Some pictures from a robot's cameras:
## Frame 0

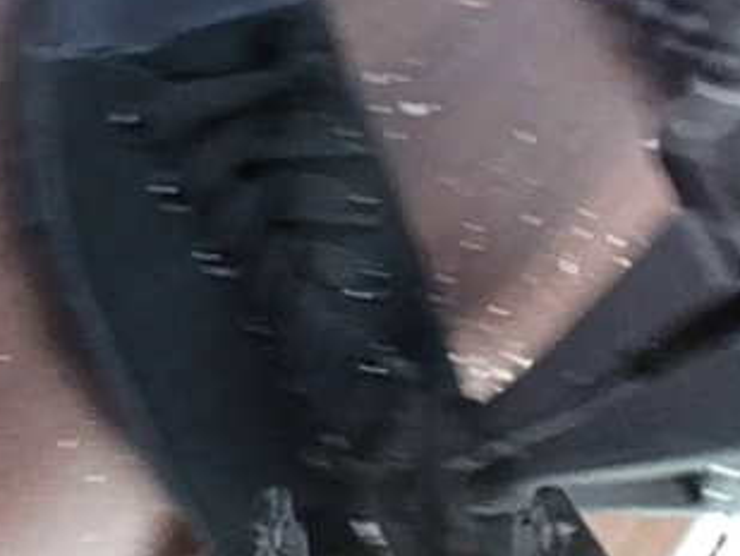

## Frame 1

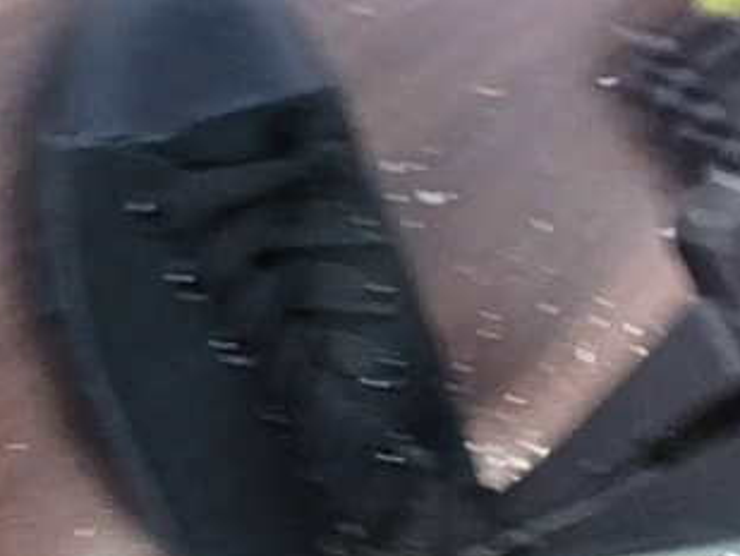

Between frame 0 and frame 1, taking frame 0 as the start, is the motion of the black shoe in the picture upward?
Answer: no
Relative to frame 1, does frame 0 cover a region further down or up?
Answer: down
